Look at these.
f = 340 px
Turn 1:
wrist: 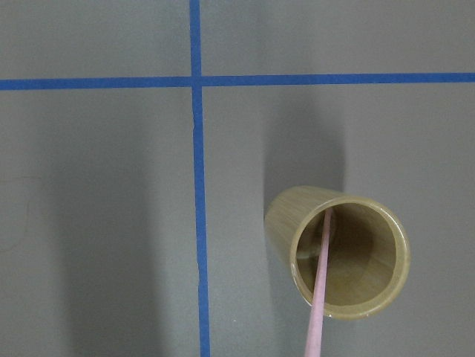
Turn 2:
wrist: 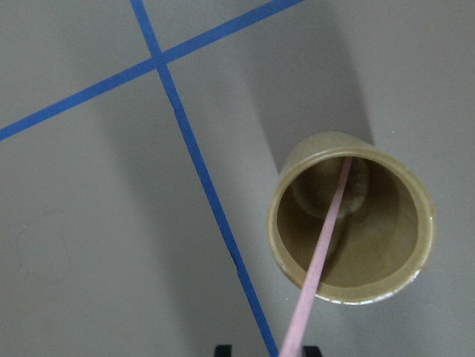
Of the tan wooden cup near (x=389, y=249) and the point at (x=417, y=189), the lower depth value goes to the point at (x=417, y=189).
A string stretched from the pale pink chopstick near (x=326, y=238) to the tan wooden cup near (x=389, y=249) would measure 0.036 meters.
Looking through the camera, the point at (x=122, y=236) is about 0.338 meters away.
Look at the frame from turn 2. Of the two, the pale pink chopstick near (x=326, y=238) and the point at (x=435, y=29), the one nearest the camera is the pale pink chopstick near (x=326, y=238).
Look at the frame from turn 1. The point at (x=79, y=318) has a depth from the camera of 0.341 meters.
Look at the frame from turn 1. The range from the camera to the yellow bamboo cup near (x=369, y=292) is 0.241 meters.
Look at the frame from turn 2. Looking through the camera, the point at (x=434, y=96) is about 0.263 meters away.
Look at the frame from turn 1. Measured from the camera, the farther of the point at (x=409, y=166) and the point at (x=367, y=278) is the point at (x=409, y=166).
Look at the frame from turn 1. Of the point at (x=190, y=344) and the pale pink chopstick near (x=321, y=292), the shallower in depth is the pale pink chopstick near (x=321, y=292).
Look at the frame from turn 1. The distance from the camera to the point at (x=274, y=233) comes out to 0.287 meters.
